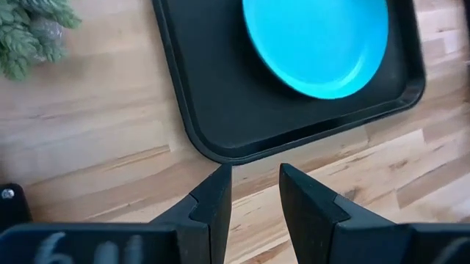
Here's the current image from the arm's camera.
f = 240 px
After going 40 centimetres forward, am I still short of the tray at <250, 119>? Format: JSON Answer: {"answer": false}
